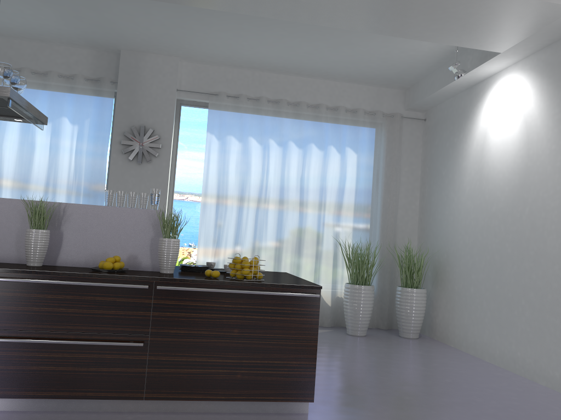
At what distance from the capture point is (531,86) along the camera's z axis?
4.89m

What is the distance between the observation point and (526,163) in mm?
4873

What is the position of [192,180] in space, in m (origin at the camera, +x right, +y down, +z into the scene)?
(-1.22, -0.41, 6.72)

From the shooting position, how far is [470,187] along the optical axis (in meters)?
5.84

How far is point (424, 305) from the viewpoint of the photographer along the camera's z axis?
6289mm

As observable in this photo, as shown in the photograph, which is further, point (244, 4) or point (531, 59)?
point (531, 59)

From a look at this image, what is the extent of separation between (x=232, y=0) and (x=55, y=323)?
9.78ft

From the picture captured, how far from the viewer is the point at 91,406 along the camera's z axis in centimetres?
301

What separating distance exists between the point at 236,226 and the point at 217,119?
1.47 meters

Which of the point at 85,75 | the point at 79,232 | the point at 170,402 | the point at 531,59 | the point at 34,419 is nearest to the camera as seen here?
the point at 34,419

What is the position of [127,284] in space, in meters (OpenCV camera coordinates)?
(-0.94, 0.46, 2.99)

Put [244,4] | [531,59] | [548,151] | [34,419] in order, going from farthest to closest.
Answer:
[531,59]
[548,151]
[244,4]
[34,419]

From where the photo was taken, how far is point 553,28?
14.2 feet

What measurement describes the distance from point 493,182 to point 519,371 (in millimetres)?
1986

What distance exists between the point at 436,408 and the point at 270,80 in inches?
190

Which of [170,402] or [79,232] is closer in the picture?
[170,402]

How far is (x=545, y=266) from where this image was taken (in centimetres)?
449

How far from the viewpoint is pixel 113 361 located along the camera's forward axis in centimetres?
299

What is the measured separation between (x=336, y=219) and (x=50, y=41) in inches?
175

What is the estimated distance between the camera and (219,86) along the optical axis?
6723 millimetres

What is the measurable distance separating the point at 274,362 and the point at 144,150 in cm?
400

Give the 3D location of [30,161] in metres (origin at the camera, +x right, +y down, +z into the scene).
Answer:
(-3.19, -0.63, 6.20)

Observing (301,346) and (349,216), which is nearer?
(301,346)
